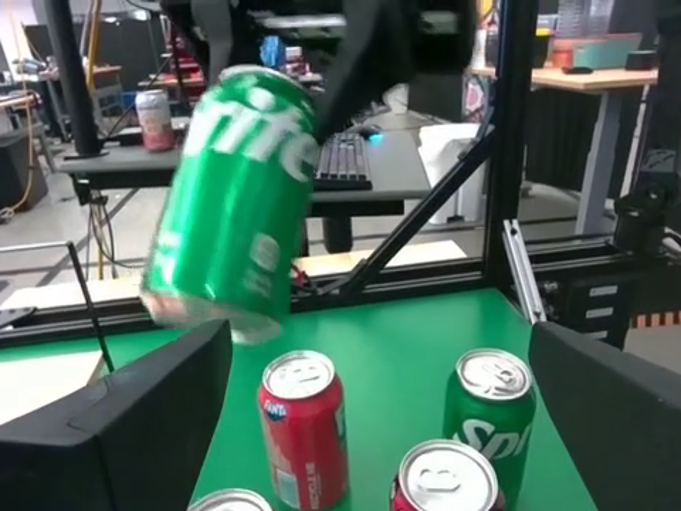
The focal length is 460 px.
What is the full left/right, up/down, forward/back move of the jaws toward the red canned beverage seen at (444,480)?
A: left 48 millimetres, then down 149 millimetres, then forward 103 millimetres
B: right 48 millimetres, then up 149 millimetres, then forward 103 millimetres
C: right 48 millimetres, then down 149 millimetres, then forward 103 millimetres
D: left 48 millimetres, then up 149 millimetres, then forward 103 millimetres
C
What is the projected distance from the fingertips to the green Sprite can seen at (227,239) along the approach direction?
A: 26 millimetres
B: 47 millimetres
C: 153 millimetres
D: 85 millimetres
D
Checking alignment with the red can seen at (300,395): does the arm go left or right?
A: left
B: right
A
Estimate how far the green Sprite can seen at (227,239) sits to the left or right of the gripper tips.
A: right 57 millimetres
B: left 57 millimetres
B
If the hand keeps moving straight where it points, how far until the fingertips are level with the red can seen at (300,395)?
A: 180 millimetres
B: 376 millimetres
A
up or down, tool frame, gripper line to the red can seen at (300,395), how far
A: down 148 millimetres
B: up 148 millimetres
A
